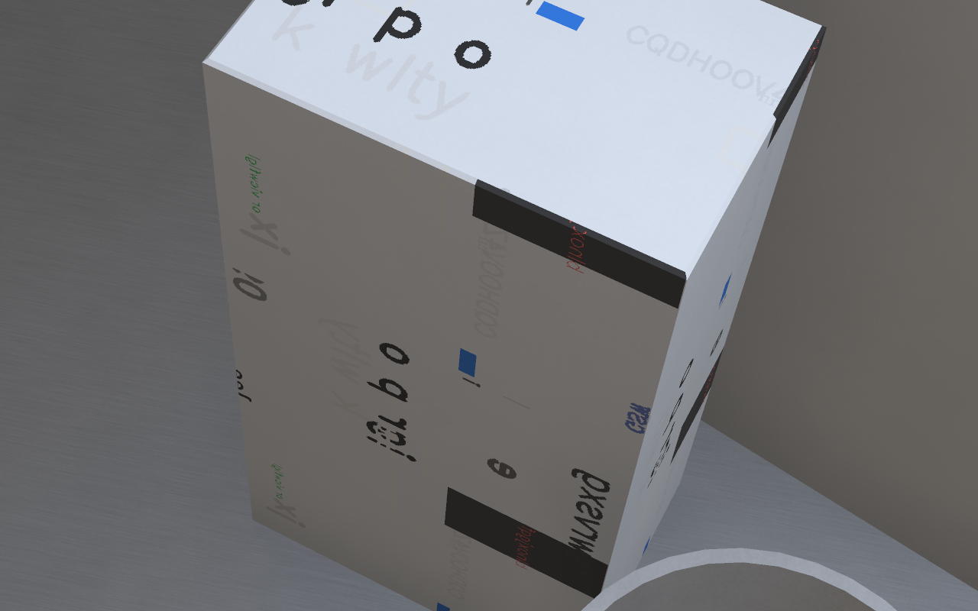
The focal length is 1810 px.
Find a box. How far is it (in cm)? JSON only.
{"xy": [489, 271], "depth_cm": 32.2}
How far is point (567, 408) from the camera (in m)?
0.345
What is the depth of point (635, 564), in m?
0.456
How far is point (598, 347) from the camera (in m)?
0.324
